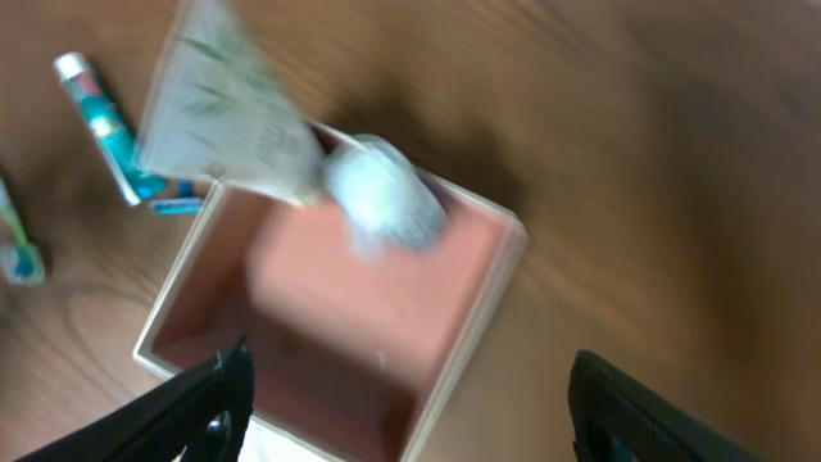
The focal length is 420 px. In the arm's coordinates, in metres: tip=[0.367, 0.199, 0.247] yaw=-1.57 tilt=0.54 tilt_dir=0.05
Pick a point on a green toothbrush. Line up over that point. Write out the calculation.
Green toothbrush: at (21, 258)
Spot straight below the gripper: (417, 306)
Error right in the image: about -0.335 m
Error up in the image: about 0.038 m
Image right, in the arm's axes = (cos(yaw), sin(yaw)) = (cos(-1.57), sin(-1.57)) = (0.001, -1.000)
Image up, in the arm's axes = (-sin(yaw), cos(yaw)) = (1.000, 0.001)
Move = error right * image right + error up * image up = -0.335 * (0.001, -1.000) + 0.038 * (1.000, 0.001) = (0.038, 0.335) m
Target = tip + move = (0.367, 0.199) + (0.038, 0.335) = (0.405, 0.534) m
Distance to move = sqrt(0.038^2 + 0.335^2) = 0.337 m
Lined up to begin with (within 0.02 m)? 0.337 >= 0.02, so no
